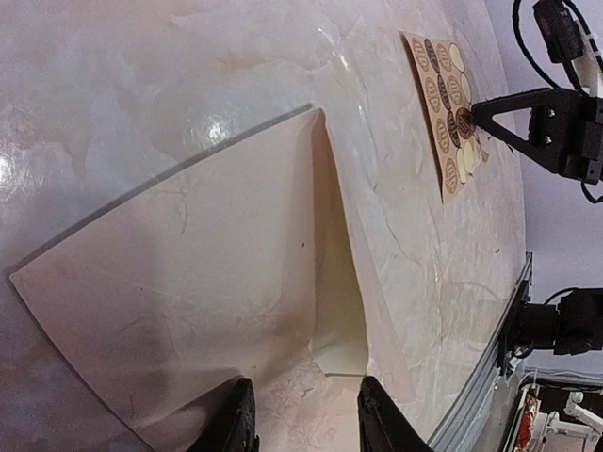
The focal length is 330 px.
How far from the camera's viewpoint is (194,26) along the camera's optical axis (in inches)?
3.37

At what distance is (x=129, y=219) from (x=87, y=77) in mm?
38

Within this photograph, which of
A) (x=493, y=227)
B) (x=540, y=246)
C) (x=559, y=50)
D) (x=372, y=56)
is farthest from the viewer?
(x=540, y=246)

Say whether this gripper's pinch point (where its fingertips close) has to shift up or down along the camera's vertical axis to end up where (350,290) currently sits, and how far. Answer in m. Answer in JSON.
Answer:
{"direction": "up", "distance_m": 0.025}

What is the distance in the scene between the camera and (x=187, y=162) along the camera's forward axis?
8.6 centimetres

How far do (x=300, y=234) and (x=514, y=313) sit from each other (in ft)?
1.392

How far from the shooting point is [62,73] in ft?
0.198

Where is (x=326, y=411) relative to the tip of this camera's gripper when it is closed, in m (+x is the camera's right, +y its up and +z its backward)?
(0.009, -0.027, -0.031)

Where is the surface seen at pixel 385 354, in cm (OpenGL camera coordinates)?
(4.2, -6.5, -15.7)

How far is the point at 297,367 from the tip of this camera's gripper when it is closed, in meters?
0.021

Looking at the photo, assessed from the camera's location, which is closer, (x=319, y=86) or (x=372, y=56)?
(x=319, y=86)

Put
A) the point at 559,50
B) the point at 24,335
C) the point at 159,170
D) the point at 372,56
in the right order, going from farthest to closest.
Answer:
the point at 559,50 → the point at 372,56 → the point at 159,170 → the point at 24,335

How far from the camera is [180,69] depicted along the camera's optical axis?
8.4 cm

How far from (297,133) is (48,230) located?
85mm

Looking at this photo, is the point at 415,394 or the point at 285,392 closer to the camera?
the point at 285,392

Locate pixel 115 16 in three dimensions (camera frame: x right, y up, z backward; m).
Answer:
(-0.051, 0.057, -0.068)

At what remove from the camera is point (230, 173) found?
0.316ft

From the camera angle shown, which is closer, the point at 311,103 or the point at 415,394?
the point at 311,103

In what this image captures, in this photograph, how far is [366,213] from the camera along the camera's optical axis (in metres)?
0.144

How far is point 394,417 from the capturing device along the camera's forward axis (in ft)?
0.224

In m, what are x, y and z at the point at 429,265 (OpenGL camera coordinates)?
(0.077, -0.023, -0.191)

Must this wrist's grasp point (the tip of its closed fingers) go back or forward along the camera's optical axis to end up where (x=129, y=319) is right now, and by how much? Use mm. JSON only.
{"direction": "back", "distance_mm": 20}

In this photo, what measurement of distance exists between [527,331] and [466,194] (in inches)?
11.41

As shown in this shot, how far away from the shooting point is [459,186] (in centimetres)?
22.6

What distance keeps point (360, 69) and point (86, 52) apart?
118 mm

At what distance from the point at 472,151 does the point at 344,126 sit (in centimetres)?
18.1

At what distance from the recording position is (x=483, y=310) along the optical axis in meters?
0.291
